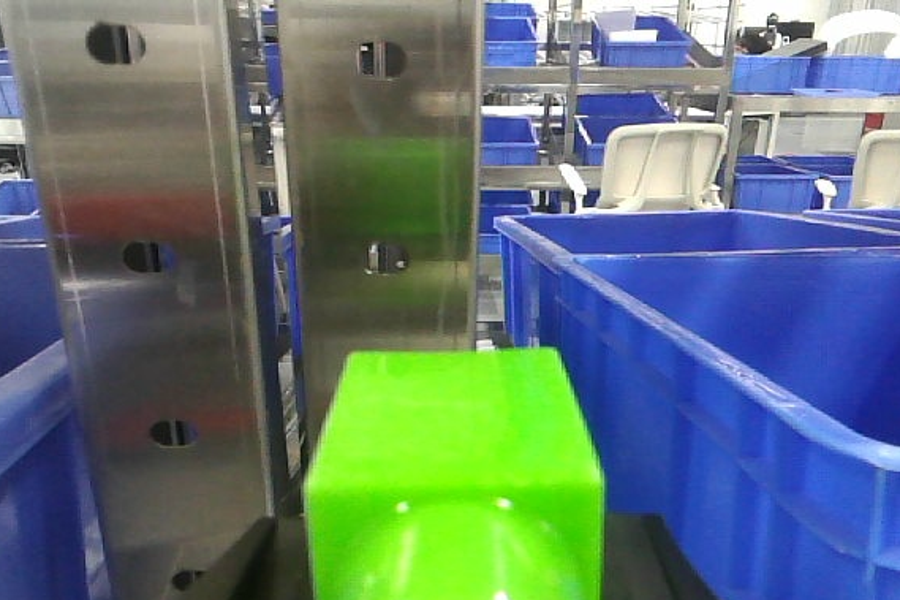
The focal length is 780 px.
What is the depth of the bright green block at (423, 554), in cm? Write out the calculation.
Physical span ≈ 3.3 cm
Opposite edges: (310, 556), (602, 552)
Apparent span = √((602 − 310)² + (556 − 552)²) = 292 px
Distance = focal length × physical span ÷ apparent span = 780 × 3.3 ÷ 292 = 8.8 cm
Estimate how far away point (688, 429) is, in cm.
31.7
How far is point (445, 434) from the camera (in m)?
0.09
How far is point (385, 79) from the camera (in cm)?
18.5
